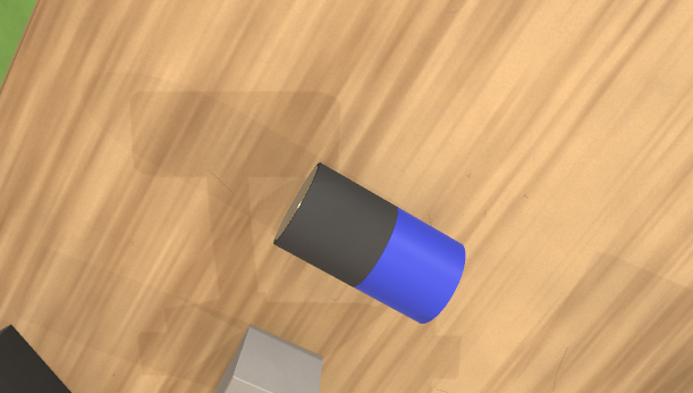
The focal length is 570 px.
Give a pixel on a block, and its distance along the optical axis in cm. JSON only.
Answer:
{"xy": [264, 390], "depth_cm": 20.9}

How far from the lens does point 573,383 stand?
0.800 feet

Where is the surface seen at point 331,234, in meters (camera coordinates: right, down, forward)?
(-0.005, 0.012, 0.187)

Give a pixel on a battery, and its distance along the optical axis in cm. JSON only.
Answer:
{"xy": [372, 245], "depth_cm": 18.9}

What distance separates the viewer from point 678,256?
0.728ft

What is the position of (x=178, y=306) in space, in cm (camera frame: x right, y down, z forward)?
(-6.8, 4.4, 23.6)

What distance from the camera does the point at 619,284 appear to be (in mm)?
227

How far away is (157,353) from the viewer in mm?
244

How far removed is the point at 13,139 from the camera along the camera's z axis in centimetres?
21.3

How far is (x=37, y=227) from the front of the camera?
225 millimetres

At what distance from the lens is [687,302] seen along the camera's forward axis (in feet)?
0.751

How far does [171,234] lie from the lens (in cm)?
22.5
